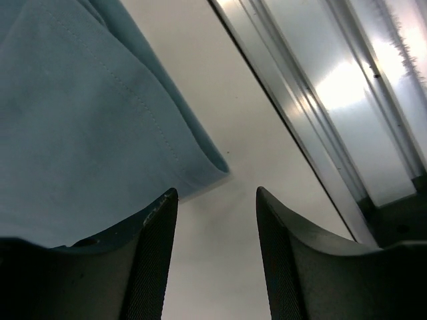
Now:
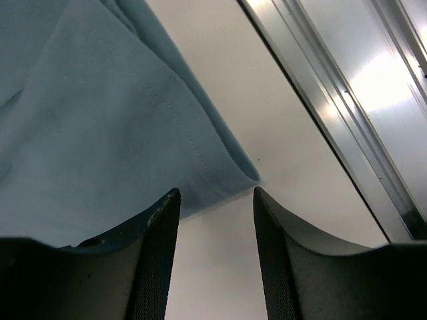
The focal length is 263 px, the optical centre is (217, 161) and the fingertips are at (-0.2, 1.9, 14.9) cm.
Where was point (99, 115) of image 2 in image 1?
[67, 108]
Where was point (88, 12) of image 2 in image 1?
[54, 1]
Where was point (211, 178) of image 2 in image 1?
[183, 170]
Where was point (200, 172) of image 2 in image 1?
[172, 164]
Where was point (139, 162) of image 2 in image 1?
[109, 155]
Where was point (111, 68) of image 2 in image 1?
[80, 60]
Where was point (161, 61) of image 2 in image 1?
[132, 54]
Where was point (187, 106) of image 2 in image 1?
[158, 100]
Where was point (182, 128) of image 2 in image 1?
[153, 121]
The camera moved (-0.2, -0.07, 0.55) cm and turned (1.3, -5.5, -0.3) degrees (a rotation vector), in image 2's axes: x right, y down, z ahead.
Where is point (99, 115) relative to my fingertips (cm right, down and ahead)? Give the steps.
In image 1: (67, 108)
Lens distortion: small
With the camera's turn undone = (67, 108) rotated by (-1.3, 5.5, 0.3) degrees = (100, 116)
Shift in x = 100 − 99 = 1 px, too small to triangulate
Depth by eye ≈ 16.8 cm
Right of the camera = (x − centre x) × depth / focal length = (99 − 217) × 16.8 / 263 = -7.5 cm
Down from the camera = (y − centre y) × depth / focal length = (115 − 161) × 16.8 / 263 = -2.9 cm
From the fingertips = (right, down, depth) − fingertips = (-7.5, -2.9, 16.8) − (-0.2, 1.9, 14.9) = (-7.3, -4.8, 1.9) cm
If I closed now, would that point be between the fingertips? no
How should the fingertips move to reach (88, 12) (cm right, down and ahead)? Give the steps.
In image 1: (54, 1)
Lens distortion: small
With the camera's turn undone = (54, 1) rotated by (-1.3, 5.5, 0.3) degrees = (90, 16)
Shift in y = 16 − 12 = 4 px, too small to triangulate
Depth by eye ≈ 14.0 cm
Right of the camera ≈ -7.0 cm
Down from the camera ≈ -8.1 cm
From the fingertips = (right, down, depth) − fingertips = (-7.0, -8.1, 14.0) − (-0.2, 1.9, 14.9) = (-6.8, -10.0, -0.9) cm
If I closed now, would that point be between the fingertips? no
